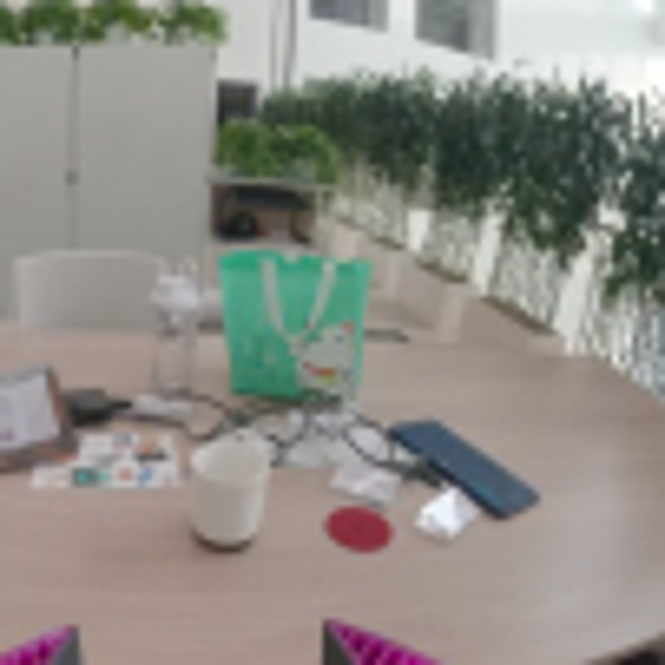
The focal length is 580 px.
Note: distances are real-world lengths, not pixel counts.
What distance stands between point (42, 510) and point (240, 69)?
26.676ft

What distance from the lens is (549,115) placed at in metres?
3.09

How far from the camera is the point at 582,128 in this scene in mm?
2877

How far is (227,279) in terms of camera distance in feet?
3.29

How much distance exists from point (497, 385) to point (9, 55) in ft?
9.76

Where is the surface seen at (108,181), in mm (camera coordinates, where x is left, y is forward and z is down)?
(1209, 2997, -886)

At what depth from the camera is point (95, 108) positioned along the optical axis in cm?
285.2

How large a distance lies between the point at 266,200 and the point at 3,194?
157.7cm

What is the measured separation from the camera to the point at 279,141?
330.9 cm

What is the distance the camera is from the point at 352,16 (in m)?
7.07

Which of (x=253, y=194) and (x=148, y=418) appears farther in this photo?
(x=253, y=194)

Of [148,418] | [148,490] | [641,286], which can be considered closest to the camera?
[148,490]

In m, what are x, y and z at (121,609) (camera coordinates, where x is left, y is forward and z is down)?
(0.208, 0.512, 0.282)

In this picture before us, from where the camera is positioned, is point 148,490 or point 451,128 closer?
point 148,490

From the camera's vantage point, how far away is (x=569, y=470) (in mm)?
960

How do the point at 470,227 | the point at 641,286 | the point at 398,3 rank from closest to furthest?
1. the point at 641,286
2. the point at 470,227
3. the point at 398,3

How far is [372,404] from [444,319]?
2892 mm

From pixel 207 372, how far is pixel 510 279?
290.5 cm

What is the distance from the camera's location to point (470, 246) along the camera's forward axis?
13.122ft

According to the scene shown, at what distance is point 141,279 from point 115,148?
78.70 inches

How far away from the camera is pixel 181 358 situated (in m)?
0.97

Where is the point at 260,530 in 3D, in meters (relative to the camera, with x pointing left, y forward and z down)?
(0.085, 0.686, 0.245)

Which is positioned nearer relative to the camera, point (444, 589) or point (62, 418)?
point (444, 589)
